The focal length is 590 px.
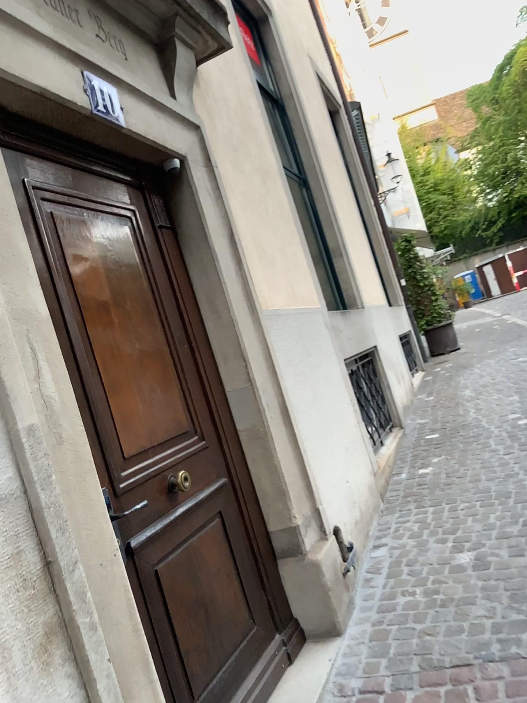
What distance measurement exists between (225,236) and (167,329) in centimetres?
65

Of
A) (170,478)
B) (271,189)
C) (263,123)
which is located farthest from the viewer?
(263,123)

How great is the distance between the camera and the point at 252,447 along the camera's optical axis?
273 cm

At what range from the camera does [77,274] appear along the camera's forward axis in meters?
2.05

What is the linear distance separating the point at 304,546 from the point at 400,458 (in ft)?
7.67

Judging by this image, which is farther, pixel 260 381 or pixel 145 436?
pixel 260 381

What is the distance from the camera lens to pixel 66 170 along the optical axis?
214cm

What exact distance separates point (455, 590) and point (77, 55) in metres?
2.71

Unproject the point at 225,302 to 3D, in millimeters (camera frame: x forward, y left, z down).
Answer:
(2758, 185, -223)

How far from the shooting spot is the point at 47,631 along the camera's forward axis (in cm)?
126

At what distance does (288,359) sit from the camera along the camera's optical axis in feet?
10.8

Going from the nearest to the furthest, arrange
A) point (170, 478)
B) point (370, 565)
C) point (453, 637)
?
point (170, 478), point (453, 637), point (370, 565)

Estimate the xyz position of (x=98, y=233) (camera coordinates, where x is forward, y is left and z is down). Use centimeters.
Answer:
(225, 63, -44)

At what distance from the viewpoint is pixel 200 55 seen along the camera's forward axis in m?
2.99

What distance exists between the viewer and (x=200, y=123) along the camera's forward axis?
298 centimetres

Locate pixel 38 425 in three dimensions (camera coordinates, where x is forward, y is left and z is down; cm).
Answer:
(139, 54, 18)

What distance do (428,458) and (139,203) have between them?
314 cm

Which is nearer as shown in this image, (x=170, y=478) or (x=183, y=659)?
(x=183, y=659)

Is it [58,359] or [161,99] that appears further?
[161,99]

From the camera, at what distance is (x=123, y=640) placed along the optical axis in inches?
57.9

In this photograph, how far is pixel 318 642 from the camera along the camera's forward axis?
260cm

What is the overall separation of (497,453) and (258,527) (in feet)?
7.51

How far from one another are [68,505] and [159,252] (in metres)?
1.44
